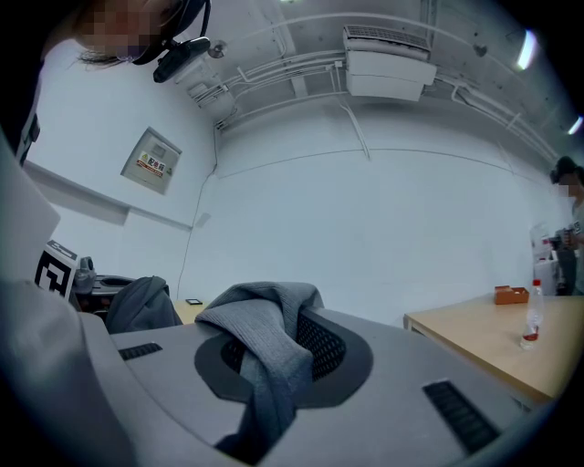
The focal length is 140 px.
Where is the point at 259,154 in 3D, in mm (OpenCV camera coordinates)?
(-357, -911, 1425)

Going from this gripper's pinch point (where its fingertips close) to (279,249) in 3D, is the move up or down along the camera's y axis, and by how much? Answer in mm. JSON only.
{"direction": "down", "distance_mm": 70}

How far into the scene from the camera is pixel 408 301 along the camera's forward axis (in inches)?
29.53

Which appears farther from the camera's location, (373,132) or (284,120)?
(284,120)

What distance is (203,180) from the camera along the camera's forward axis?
4.667ft

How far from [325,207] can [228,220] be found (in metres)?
0.946

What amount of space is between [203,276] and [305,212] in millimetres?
1215

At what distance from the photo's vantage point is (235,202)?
4.429ft

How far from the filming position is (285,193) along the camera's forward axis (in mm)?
1212

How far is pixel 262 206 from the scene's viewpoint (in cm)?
124.7

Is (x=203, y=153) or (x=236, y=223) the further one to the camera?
(x=203, y=153)

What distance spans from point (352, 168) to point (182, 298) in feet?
7.031

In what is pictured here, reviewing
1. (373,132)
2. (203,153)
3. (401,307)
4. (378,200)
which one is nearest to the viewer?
(401,307)

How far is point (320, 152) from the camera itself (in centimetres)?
121.5

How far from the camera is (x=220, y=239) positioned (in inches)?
51.30

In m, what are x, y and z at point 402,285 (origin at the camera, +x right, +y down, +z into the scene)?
(0.799, 0.362, 0.793)

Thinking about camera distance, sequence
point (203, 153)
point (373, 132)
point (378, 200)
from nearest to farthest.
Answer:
point (378, 200)
point (373, 132)
point (203, 153)

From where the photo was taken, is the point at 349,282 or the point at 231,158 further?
the point at 231,158

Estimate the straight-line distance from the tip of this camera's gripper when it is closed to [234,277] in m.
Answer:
1.223

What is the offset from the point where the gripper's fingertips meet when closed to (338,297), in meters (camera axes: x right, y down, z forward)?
(0.343, 0.400, 0.799)

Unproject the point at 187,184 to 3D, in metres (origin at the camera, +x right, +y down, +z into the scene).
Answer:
(-1.113, -0.536, 1.234)

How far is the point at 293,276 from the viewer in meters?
1.030

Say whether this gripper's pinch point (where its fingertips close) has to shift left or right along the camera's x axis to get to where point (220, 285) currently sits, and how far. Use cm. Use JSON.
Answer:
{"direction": "left", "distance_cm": 66.5}

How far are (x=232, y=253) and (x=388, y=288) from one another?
1320mm

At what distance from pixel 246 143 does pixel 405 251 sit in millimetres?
2037

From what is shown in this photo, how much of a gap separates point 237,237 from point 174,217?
2.197ft

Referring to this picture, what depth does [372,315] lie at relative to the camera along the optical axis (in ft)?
2.647
